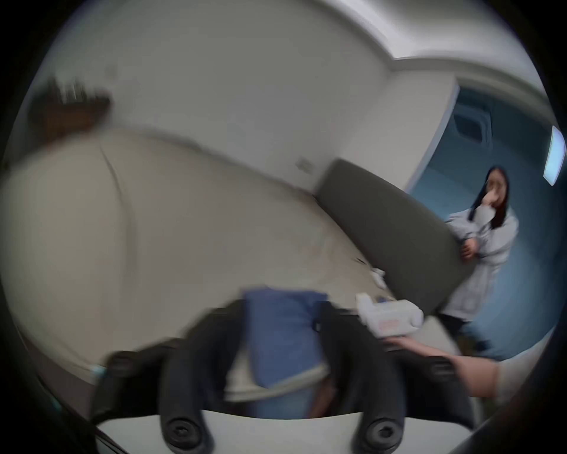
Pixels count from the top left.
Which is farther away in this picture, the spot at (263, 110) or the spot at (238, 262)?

the spot at (263, 110)

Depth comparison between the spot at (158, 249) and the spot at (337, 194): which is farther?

the spot at (337, 194)

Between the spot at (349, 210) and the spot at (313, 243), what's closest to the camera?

the spot at (313, 243)

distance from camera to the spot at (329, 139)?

57 inches

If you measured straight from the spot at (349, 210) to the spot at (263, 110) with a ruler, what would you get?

42 inches

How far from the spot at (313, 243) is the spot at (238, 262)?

17 inches

